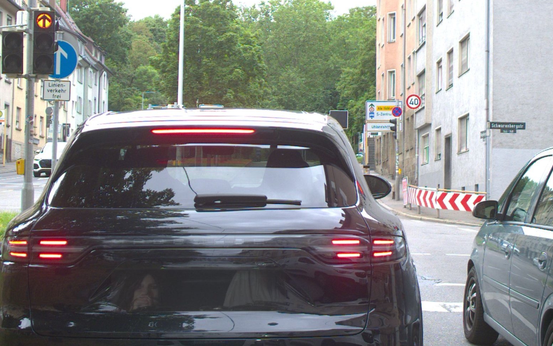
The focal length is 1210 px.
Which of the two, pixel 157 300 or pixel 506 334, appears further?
pixel 506 334

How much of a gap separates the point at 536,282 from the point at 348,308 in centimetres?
305

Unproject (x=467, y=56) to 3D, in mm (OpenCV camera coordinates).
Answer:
(6865, -4143, 43613)

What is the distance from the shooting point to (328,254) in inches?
199

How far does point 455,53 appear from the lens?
46.4m

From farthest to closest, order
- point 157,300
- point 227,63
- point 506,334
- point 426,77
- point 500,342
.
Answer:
point 227,63 → point 426,77 → point 500,342 → point 506,334 → point 157,300

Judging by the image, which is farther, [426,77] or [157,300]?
[426,77]

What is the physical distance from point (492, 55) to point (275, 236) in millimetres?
34282

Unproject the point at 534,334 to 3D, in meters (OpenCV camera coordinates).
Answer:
(1.57, 0.98, 7.41)

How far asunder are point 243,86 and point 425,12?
9.98m

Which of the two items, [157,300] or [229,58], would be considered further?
[229,58]

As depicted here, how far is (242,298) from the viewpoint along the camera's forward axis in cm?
492

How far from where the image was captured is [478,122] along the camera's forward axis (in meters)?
41.5

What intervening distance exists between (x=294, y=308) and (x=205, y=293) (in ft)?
1.19

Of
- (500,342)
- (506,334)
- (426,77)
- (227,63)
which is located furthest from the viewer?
(227,63)

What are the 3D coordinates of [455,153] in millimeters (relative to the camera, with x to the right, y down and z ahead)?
(6754, -715, 45863)

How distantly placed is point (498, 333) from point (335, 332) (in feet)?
14.2

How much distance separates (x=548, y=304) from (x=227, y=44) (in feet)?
180

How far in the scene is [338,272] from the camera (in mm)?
4971

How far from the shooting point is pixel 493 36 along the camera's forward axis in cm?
3809

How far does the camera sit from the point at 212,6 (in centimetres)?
6133

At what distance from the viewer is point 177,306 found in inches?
193

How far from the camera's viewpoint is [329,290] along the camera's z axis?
16.2ft
